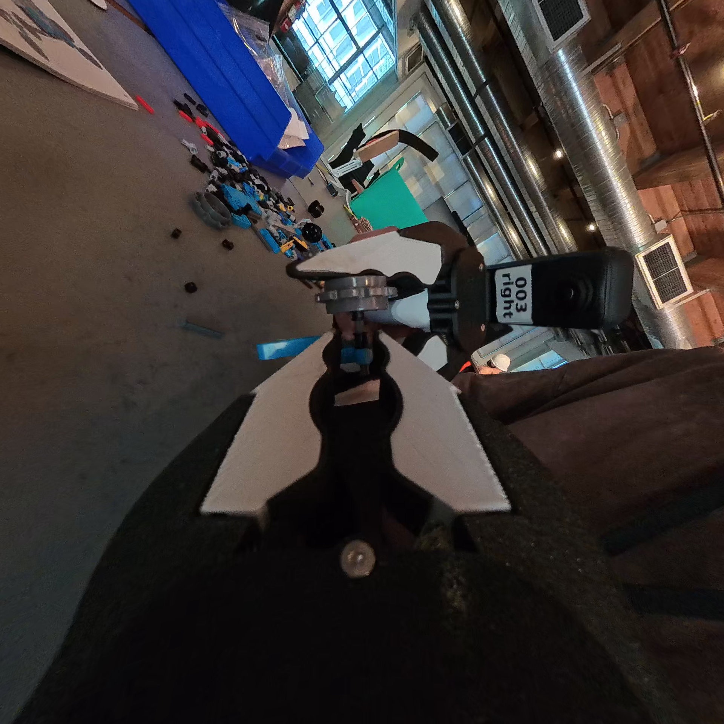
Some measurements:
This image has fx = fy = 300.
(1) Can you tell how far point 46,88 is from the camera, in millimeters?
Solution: The depth is 210 millimeters.
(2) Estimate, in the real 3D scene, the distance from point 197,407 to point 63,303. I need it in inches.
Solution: Looks like 3.1 inches.
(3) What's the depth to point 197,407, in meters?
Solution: Estimated at 0.175 meters.
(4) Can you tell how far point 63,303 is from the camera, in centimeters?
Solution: Depth: 14.6 centimeters.
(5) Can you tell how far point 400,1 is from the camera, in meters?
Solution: I'd say 4.015 meters.
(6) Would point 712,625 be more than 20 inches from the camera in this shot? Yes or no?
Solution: No.
